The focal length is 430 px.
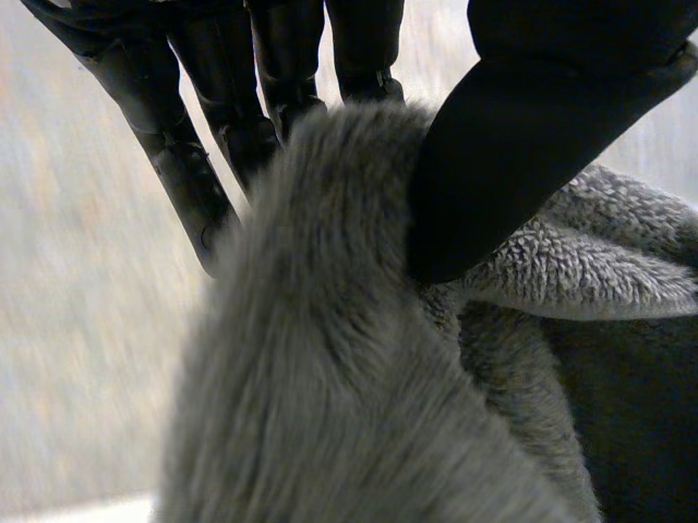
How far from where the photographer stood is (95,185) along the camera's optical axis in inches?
23.25

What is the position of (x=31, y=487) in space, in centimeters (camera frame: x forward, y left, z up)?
(55.7, 41.8, -29.2)

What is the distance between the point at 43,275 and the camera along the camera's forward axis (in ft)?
1.87

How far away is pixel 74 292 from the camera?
57.9 centimetres

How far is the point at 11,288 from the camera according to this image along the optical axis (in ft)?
1.84

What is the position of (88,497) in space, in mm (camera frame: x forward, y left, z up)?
(573, 353, -314)

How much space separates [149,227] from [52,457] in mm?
332

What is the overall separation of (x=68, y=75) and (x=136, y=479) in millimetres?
569

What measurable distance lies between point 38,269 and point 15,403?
178 mm

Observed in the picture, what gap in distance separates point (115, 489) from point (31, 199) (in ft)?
1.35

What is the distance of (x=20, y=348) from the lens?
56.0 cm

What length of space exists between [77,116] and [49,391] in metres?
0.38

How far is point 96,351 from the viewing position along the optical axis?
58.4 centimetres

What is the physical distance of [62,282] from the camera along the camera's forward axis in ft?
1.89

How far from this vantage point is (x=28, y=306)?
56.5cm

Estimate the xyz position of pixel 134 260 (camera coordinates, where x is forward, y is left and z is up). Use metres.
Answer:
(0.601, 0.303, 0.006)

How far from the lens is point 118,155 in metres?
0.60

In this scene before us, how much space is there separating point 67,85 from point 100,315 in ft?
1.05
